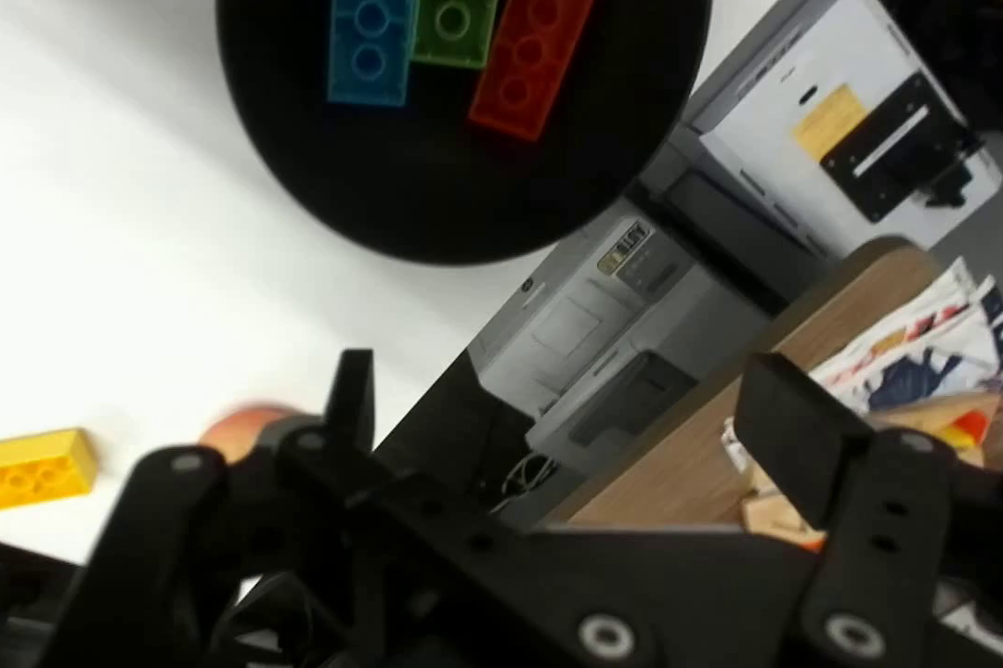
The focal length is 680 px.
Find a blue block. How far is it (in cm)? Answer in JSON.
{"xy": [371, 52], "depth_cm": 26.0}
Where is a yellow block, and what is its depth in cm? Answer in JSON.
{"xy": [28, 469], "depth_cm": 36.2}
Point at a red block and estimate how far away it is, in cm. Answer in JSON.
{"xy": [535, 40], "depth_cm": 27.7}
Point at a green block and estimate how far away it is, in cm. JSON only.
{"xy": [452, 33], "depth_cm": 27.1}
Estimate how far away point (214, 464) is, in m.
0.11
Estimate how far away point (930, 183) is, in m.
0.89
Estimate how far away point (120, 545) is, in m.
0.09
